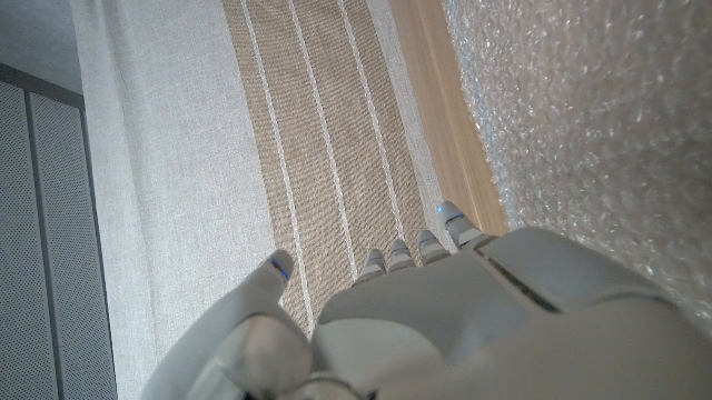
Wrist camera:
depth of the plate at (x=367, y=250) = Not visible.
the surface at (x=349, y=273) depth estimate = 51.5 cm.
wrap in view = 1.
